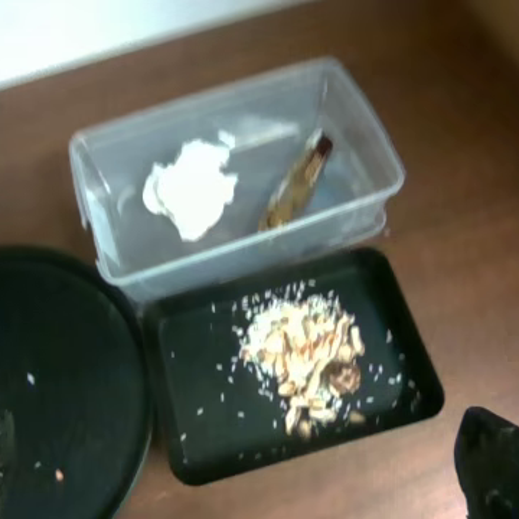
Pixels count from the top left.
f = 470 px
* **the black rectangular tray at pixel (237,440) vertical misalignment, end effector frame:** 29 centimetres down
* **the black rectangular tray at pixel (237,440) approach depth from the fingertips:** 28 centimetres
